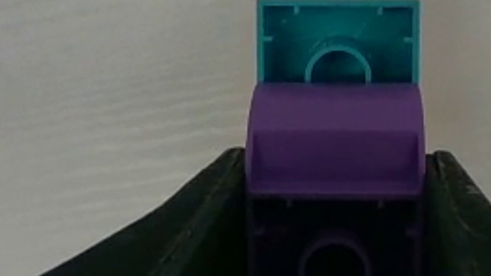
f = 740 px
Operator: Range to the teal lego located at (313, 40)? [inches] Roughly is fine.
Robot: 6 inches
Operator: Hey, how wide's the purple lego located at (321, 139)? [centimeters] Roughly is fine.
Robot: 3 centimeters
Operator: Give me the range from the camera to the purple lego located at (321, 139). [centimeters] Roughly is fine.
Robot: 13 centimeters
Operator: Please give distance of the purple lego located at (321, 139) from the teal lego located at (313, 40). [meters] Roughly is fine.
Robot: 0.03 meters
